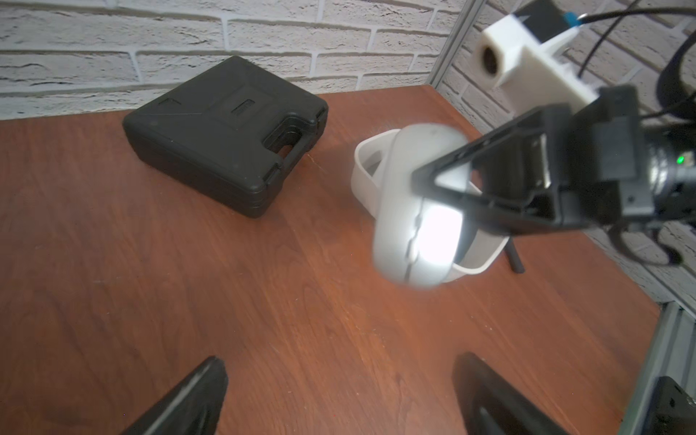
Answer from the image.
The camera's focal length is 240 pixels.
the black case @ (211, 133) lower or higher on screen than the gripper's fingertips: higher
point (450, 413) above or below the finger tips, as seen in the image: below
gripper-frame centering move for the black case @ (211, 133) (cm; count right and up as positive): (-16.8, 4.3)
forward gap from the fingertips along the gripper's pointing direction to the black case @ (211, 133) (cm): 26.5
